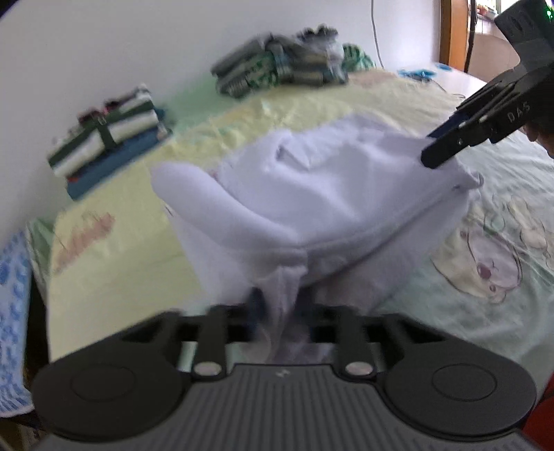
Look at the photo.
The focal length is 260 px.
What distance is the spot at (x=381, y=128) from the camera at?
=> ~26.6 cm
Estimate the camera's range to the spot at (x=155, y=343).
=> ~6.4 cm
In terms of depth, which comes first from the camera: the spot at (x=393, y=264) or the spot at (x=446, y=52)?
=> the spot at (x=393, y=264)
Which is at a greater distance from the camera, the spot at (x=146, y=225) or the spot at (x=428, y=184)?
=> the spot at (x=146, y=225)
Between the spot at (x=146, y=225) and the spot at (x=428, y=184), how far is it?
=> ~30.1 cm
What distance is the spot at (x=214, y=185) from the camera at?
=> ~17.3 cm
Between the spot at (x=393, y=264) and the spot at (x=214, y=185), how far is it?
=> ~14.0 cm
